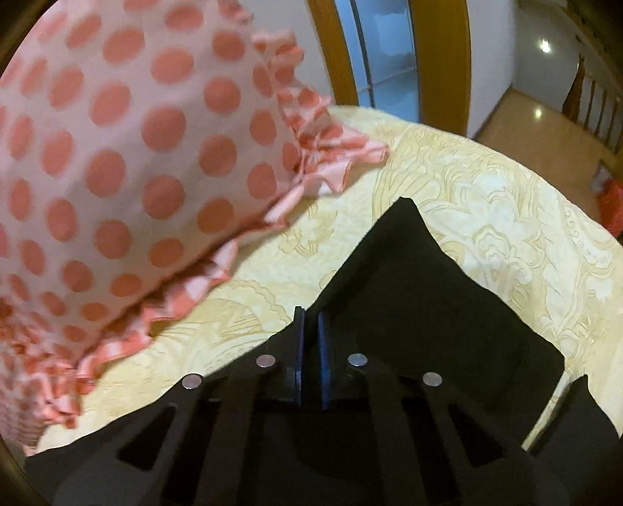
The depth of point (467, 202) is 15.1 centimeters.
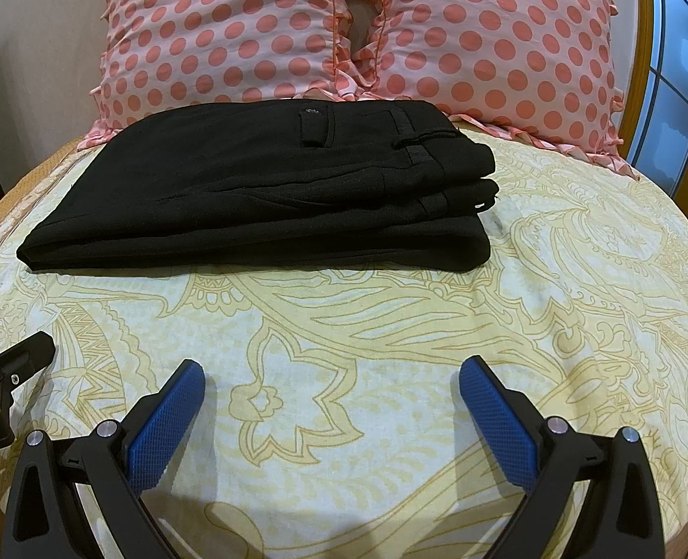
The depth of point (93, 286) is 13.8 centimeters.
